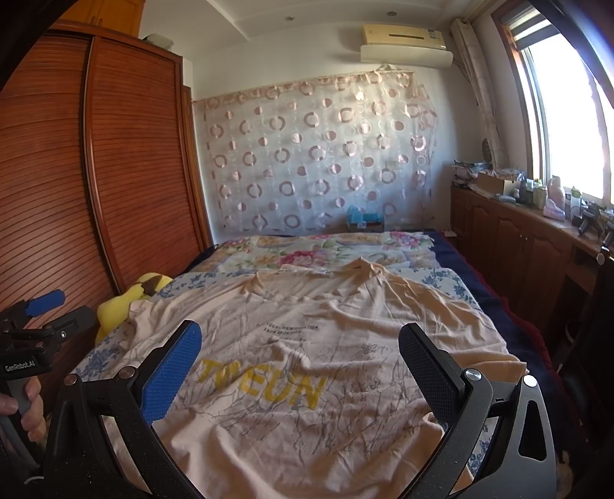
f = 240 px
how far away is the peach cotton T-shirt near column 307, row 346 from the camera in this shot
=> 29.7 cm
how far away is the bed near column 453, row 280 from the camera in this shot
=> 38.9 cm
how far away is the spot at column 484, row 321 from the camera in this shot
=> 26.6 cm
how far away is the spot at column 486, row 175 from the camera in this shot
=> 129.3 cm
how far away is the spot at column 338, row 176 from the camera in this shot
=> 203.9 cm
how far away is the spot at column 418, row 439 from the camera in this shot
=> 14.3 cm
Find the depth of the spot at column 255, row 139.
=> 201.5 cm
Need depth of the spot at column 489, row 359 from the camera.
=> 19.9 cm
